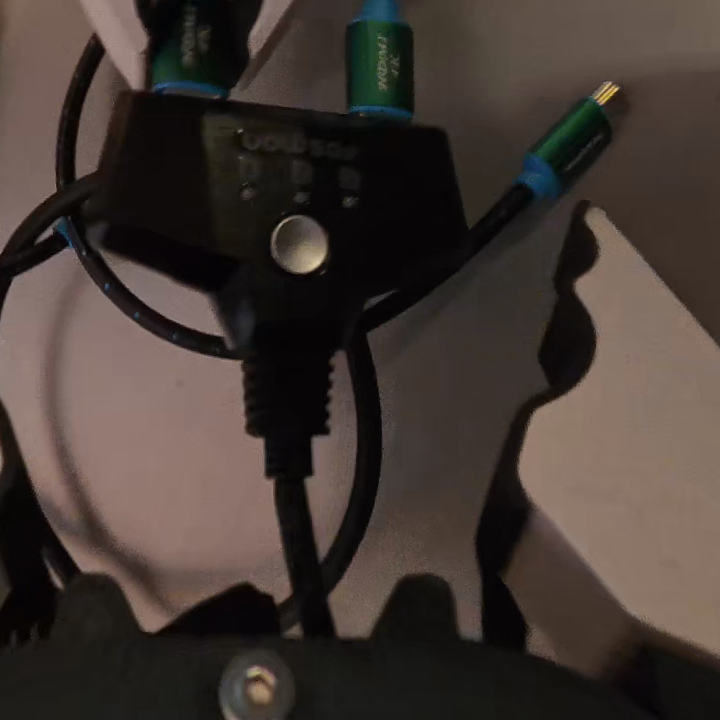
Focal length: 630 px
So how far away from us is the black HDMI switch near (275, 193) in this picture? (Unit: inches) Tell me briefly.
Somewhere near 5.7 in.
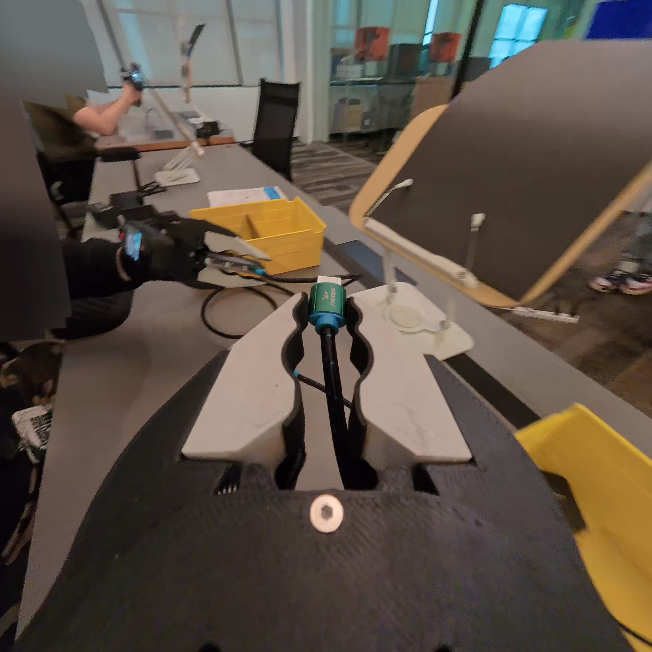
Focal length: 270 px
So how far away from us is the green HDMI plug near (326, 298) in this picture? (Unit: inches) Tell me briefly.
Somewhere near 5.2 in.
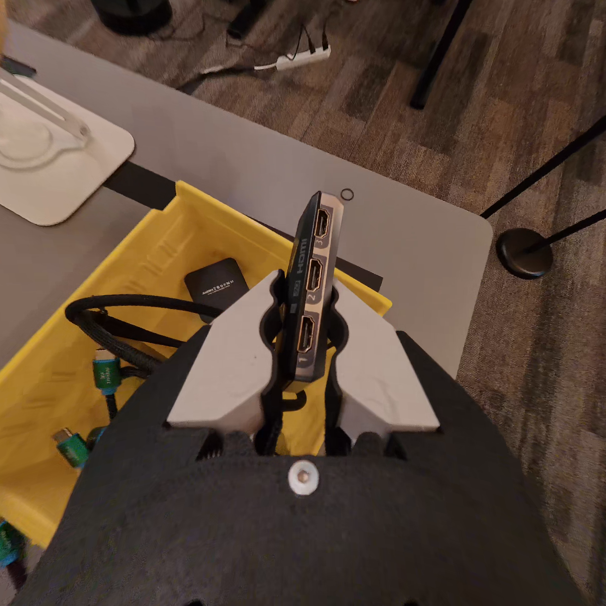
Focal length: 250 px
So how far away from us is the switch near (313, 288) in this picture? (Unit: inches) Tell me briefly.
Somewhere near 4.3 in.
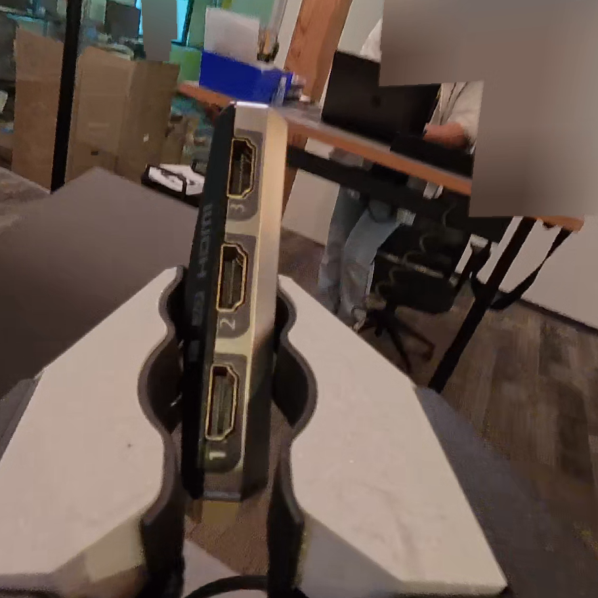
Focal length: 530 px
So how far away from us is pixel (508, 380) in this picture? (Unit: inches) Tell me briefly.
Somewhere near 126.9 in.
